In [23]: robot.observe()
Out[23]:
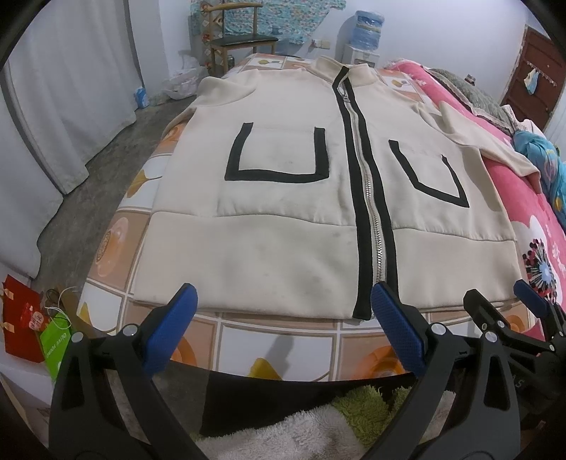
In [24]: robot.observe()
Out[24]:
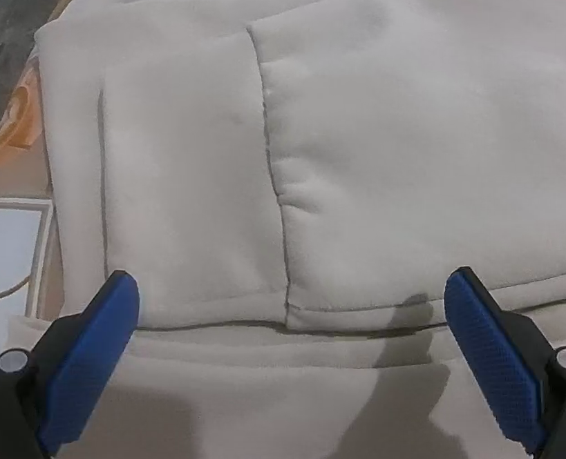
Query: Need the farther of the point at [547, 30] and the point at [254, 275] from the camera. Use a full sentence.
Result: Comparing how far the point at [547, 30] and the point at [254, 275] are from the camera, the farther is the point at [547, 30].
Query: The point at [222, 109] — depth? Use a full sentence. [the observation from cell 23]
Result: Relative to the camera, the point at [222, 109] sits at a depth of 301 millimetres.
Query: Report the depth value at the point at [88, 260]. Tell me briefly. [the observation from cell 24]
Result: The point at [88, 260] is at a depth of 154 millimetres.
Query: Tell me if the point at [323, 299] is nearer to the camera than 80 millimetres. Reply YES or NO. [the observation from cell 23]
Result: NO.
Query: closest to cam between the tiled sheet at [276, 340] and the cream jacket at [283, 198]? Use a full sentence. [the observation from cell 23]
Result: Measured from the camera, the closer of the tiled sheet at [276, 340] and the cream jacket at [283, 198] is the tiled sheet.
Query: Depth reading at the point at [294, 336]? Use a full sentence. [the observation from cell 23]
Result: Looking through the camera, the point at [294, 336] is about 159 millimetres away.
